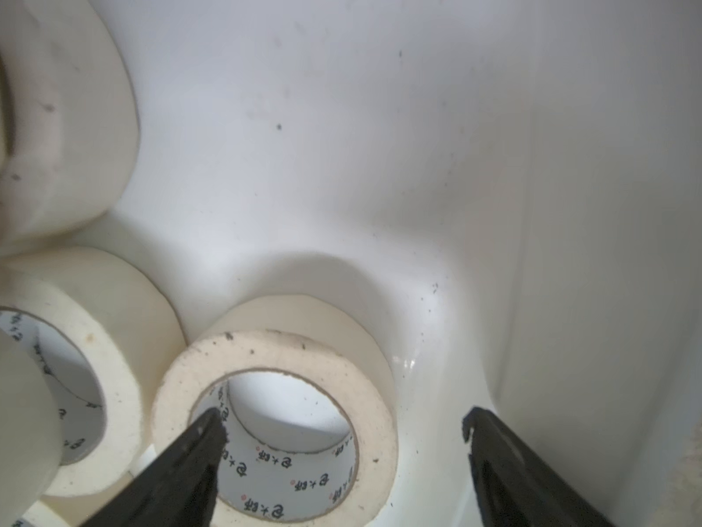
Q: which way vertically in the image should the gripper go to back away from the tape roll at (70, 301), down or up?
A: Down
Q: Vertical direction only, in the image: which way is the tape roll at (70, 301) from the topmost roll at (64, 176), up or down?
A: Down
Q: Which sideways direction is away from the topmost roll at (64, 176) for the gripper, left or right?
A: Right
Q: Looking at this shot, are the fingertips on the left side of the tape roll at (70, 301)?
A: No
